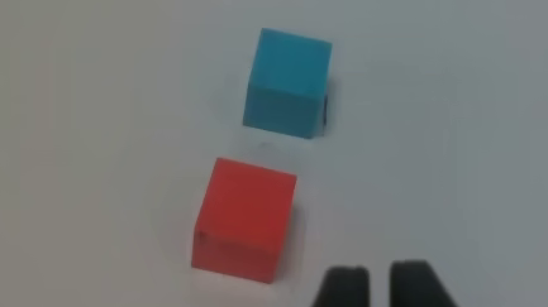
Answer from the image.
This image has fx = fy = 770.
1. Wider than 78 mm? I mean the light blue cube located at (290, 81).
[A] Yes [B] No
[B]
2. The light blue cube located at (290, 81) or the red cube located at (244, 217): which one is nearer the camera?
[A] the light blue cube [B] the red cube
[B]
3. Check whether the red cube located at (244, 217) measures more than 71 mm from side to side.
[A] Yes [B] No
[B]
